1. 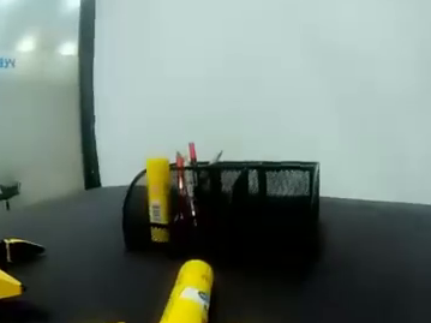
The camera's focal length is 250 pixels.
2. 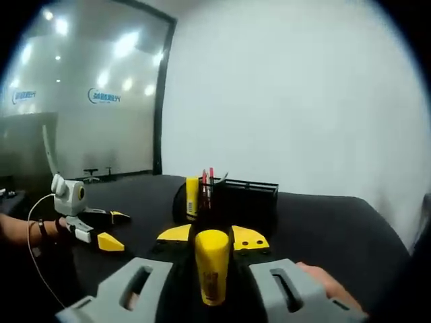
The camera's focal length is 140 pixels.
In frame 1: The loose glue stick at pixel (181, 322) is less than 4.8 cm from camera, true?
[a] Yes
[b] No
b
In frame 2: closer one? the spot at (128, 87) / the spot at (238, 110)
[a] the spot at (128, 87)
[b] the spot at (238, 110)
b
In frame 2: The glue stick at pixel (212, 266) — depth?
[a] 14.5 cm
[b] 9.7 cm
b
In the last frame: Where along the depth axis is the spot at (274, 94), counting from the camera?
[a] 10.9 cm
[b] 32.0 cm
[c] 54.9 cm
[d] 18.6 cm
c
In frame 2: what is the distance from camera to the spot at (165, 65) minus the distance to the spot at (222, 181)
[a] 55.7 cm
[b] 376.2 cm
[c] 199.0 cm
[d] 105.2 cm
a
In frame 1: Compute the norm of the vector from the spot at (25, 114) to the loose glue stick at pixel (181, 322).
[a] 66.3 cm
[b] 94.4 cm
b
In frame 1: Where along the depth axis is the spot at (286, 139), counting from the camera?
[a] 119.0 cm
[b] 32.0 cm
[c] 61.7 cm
c
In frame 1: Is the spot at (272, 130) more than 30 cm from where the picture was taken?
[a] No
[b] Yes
b
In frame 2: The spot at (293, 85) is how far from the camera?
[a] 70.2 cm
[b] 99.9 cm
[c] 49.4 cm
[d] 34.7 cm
c
